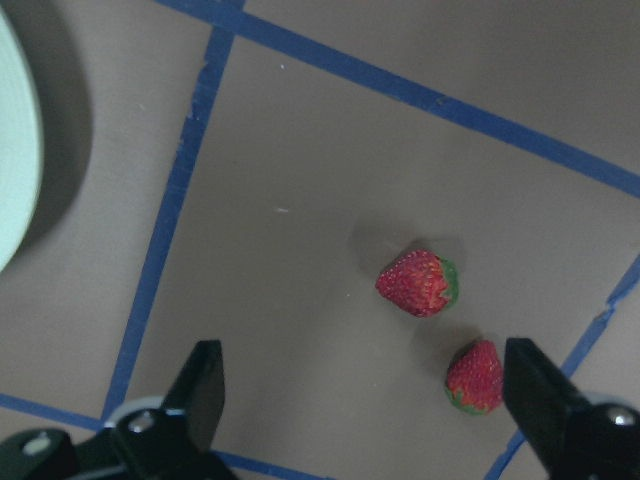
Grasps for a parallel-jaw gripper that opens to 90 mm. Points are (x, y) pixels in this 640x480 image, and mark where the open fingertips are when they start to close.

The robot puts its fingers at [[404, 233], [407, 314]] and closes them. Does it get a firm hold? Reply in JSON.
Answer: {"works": true}

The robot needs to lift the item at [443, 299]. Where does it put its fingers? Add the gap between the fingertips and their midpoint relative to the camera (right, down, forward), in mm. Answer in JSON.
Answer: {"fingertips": [[417, 328], [424, 214]], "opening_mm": 64, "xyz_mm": [47, 18, 237]}

